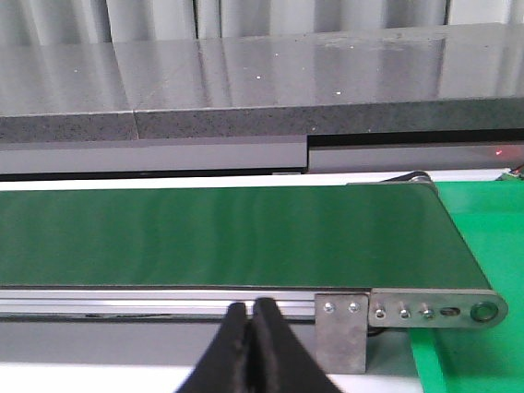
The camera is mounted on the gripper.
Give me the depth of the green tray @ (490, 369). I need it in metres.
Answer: Maybe 0.309 metres.
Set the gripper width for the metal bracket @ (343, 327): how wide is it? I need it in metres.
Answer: The metal bracket @ (343, 327): about 0.034 metres.
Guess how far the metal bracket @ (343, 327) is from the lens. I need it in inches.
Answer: That's 11.8 inches.
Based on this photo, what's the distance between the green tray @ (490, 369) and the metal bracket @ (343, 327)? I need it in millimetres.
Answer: Straight line: 105 millimetres.
